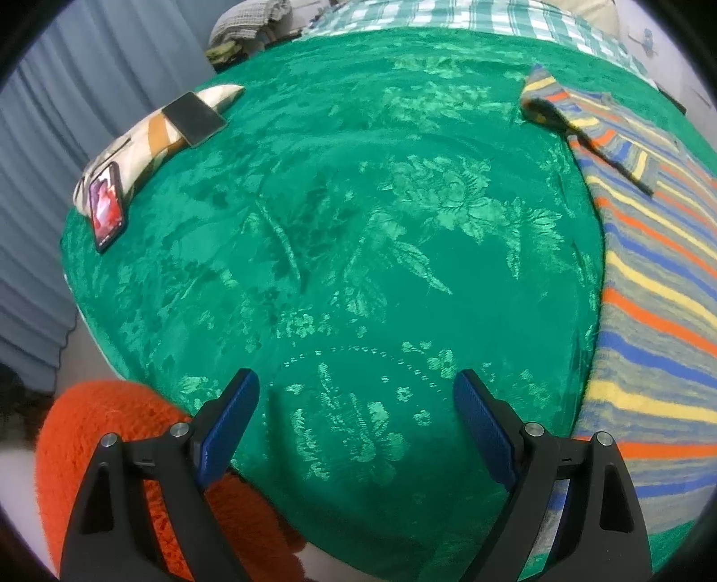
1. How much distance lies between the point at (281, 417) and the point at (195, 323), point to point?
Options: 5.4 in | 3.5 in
3.5 in
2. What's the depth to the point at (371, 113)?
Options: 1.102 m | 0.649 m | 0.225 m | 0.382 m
0.225 m
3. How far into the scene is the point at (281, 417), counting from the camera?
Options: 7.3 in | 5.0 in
5.0 in
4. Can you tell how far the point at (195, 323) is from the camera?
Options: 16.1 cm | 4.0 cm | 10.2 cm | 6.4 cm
16.1 cm
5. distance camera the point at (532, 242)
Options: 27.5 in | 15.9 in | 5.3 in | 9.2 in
5.3 in
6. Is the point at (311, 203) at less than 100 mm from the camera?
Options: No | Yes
No
